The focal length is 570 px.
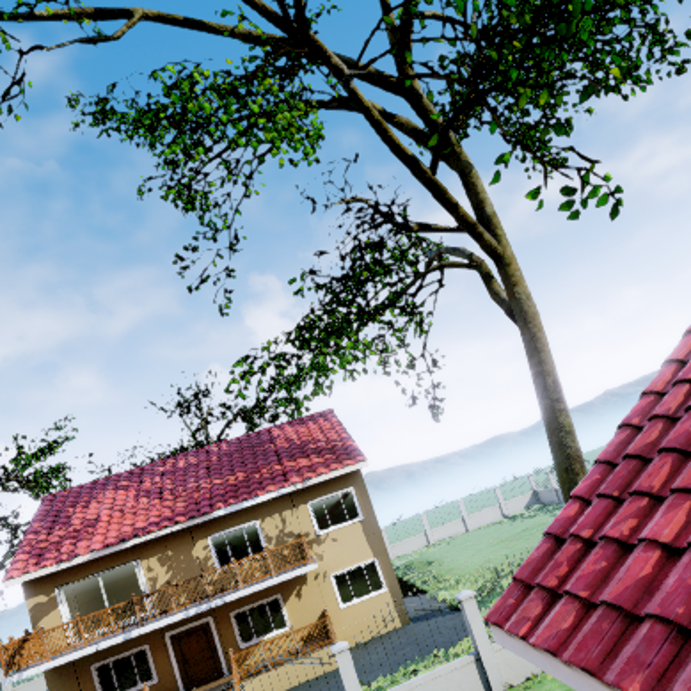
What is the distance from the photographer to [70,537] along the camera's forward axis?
2217cm

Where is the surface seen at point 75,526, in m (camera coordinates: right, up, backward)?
(-10.54, -7.31, -22.94)

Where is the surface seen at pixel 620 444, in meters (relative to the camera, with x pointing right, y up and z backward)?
(2.89, -1.06, -5.61)

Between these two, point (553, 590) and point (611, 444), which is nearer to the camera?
point (553, 590)

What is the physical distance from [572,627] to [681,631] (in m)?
1.10

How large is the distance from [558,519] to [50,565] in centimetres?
2074

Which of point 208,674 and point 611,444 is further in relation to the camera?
point 208,674

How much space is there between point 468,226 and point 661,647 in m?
18.4

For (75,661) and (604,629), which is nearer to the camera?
(604,629)

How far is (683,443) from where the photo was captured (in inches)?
178

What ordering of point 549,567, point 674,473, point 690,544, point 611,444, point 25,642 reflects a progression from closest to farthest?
point 690,544 < point 674,473 < point 549,567 < point 611,444 < point 25,642

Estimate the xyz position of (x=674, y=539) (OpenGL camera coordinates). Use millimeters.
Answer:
(2319, -1372, -3675)

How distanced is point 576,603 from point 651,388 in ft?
9.39

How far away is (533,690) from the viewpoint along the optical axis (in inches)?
453

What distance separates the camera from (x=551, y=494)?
40.1m

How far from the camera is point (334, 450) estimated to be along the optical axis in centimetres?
2417

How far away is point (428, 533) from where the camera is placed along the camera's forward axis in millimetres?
40727

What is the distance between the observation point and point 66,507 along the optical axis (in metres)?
24.7

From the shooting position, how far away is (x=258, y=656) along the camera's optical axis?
20.9 m

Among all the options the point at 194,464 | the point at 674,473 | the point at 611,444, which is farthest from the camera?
the point at 194,464

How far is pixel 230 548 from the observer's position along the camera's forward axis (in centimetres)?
2200

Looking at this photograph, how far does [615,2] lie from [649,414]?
14.0 metres

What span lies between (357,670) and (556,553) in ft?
51.9
